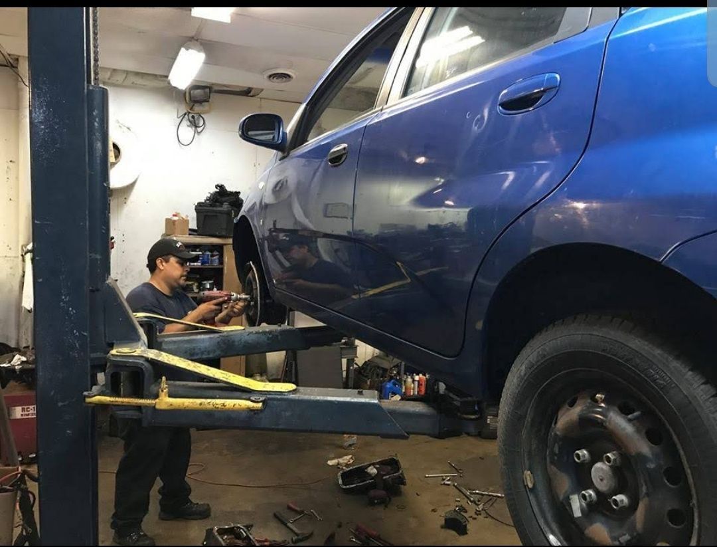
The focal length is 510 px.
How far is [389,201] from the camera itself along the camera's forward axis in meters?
1.49

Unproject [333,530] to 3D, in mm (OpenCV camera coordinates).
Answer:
(-120, 1239, 2465)

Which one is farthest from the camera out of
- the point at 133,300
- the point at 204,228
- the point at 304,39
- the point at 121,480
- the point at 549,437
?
the point at 204,228

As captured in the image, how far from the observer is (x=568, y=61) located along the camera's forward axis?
104cm

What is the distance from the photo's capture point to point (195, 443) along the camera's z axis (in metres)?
3.79

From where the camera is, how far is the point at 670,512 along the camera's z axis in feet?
3.03

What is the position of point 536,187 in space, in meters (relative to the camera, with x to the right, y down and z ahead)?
(0.37, -0.18, 1.06)

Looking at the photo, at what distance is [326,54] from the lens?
4.45m

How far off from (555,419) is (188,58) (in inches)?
169

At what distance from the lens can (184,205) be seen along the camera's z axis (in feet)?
18.4

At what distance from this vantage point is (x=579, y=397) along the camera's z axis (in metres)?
1.06

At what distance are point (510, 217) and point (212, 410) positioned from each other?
95 centimetres

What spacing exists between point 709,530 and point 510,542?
58cm

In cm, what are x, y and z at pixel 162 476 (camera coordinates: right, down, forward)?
(-100, 103, 261)

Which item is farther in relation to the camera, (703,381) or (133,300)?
(133,300)

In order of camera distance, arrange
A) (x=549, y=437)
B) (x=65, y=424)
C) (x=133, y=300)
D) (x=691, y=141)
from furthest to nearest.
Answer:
(x=133, y=300) → (x=65, y=424) → (x=549, y=437) → (x=691, y=141)

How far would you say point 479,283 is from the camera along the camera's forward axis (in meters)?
1.20

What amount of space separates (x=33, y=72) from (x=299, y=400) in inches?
47.0

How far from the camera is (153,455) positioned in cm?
232

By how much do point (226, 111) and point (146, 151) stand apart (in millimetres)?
1001

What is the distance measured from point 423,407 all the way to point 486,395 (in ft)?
0.95

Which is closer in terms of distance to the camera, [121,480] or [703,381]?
[703,381]

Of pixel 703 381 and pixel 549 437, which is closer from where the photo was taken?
pixel 703 381
